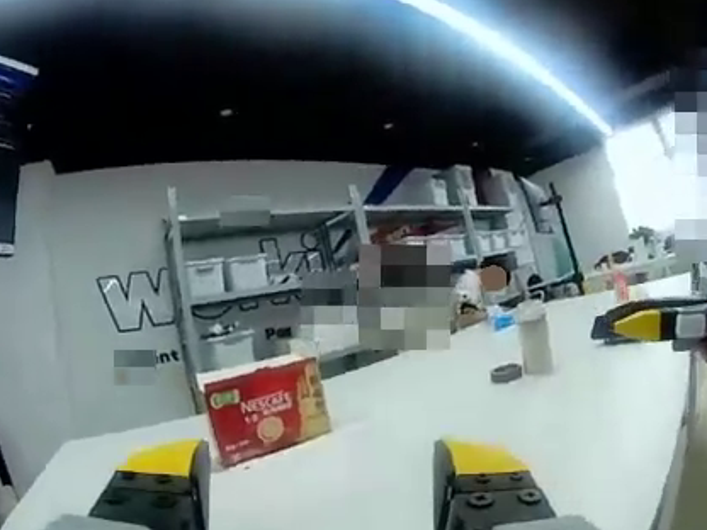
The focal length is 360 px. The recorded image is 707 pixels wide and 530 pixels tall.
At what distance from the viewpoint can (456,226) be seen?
4.27 meters

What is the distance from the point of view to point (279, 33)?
1986 millimetres

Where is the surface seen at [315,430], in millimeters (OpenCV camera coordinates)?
(-77, 343, 686)

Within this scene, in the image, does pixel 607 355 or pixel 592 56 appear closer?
pixel 607 355

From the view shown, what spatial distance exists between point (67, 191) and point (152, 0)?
1.77m

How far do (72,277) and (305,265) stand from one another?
209.6 cm

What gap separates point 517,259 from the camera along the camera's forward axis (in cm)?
483.7

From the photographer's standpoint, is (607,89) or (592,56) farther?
(607,89)

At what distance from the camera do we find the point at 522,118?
3.93 metres

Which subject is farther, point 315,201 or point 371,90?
point 315,201

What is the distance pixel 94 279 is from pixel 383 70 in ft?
9.42

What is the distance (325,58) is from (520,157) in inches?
154.37

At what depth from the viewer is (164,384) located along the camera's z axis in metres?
2.40

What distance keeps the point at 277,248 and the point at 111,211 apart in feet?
5.07

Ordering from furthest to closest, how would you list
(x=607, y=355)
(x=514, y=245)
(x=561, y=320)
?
(x=514, y=245) > (x=561, y=320) > (x=607, y=355)

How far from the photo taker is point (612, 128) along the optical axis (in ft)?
14.50

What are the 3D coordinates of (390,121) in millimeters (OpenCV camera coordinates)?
(384, -1468, 3462)

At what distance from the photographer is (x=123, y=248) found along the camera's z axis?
8.069 feet

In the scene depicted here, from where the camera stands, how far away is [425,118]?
354.5 centimetres

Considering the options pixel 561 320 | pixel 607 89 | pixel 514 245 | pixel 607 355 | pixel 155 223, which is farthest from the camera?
pixel 514 245

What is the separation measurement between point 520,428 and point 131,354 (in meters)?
2.73

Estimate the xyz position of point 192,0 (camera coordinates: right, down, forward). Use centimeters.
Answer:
(-87.9, -152.3, 147.9)

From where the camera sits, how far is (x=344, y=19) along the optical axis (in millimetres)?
2021
